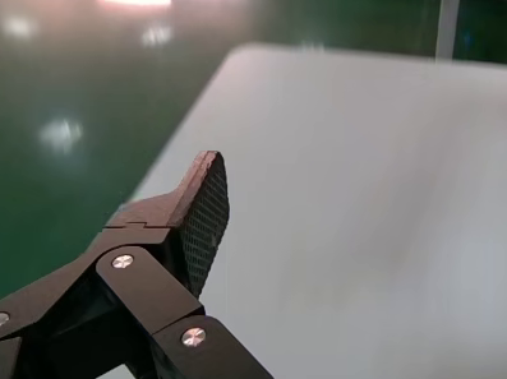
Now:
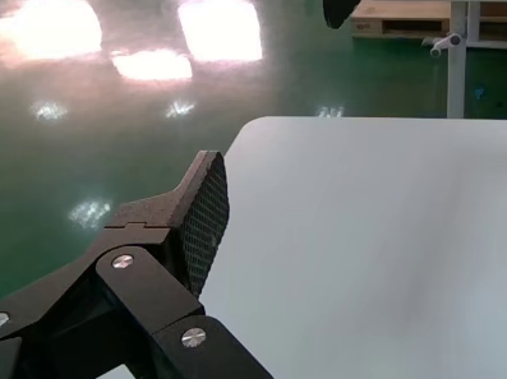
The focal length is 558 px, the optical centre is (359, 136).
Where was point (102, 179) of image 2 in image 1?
[76, 102]
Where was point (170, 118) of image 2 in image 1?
[148, 43]
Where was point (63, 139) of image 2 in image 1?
[34, 59]
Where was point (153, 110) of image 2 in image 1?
[131, 34]
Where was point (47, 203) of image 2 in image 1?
[17, 123]
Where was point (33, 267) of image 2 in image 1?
[2, 188]
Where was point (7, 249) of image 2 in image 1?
out of view
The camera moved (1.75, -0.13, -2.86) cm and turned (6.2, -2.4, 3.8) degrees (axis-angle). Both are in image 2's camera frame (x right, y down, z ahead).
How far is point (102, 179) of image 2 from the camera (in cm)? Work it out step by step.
In image 1: (76, 102)
Lens distortion: small
Corrected for the turn = (76, 102) rotated by (-6.2, 2.4, -3.8) degrees = (105, 180)
Shift in x = 105 - 102 = 3 px, too small to triangulate
Depth ≈ 192.8 cm
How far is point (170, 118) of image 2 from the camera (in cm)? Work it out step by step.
In image 1: (148, 43)
Lens distortion: small
Corrected for the turn = (148, 43) rotated by (-6.2, 2.4, -3.8) degrees = (173, 118)
Shift in x = 173 - 170 = 3 px, too small to triangulate
Depth ≈ 223.2 cm
